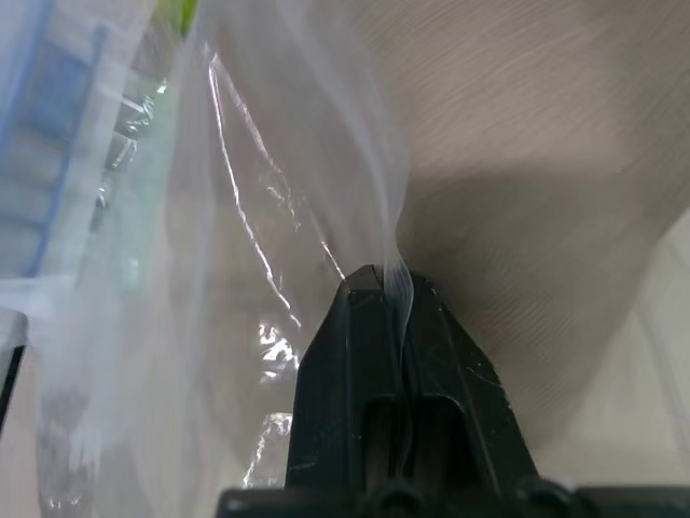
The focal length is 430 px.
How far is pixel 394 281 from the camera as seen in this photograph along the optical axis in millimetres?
80

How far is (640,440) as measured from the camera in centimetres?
12.3

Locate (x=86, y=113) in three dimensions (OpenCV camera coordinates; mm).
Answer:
(-215, -122, 356)

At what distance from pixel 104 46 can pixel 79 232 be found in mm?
167

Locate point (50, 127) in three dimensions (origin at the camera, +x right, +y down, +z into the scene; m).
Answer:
(-0.233, -0.105, 0.336)

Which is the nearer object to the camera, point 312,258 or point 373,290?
point 373,290

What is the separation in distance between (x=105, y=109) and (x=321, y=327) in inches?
14.97

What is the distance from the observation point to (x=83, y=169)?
0.35 metres

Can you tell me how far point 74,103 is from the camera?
0.35 metres

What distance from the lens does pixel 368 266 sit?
0.290 feet

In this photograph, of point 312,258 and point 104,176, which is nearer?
point 312,258

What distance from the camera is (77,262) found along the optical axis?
0.32m

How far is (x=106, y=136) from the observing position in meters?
0.36

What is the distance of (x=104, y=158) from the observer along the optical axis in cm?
35.9

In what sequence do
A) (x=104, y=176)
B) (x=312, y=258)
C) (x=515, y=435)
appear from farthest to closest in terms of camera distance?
(x=104, y=176) → (x=312, y=258) → (x=515, y=435)

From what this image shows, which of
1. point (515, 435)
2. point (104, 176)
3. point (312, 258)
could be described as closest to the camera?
point (515, 435)

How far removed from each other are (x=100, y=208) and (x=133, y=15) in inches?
6.72

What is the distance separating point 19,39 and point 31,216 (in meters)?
0.14

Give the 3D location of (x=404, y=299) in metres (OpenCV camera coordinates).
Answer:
(0.011, 0.007, 0.075)

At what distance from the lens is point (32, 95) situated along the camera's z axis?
33.1 centimetres

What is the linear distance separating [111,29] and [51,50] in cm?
5.3

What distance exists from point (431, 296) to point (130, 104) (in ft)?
1.30
